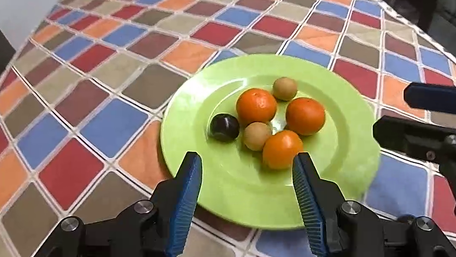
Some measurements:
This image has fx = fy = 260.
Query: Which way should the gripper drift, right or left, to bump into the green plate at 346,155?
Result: right
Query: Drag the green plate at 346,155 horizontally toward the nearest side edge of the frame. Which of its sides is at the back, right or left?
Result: left
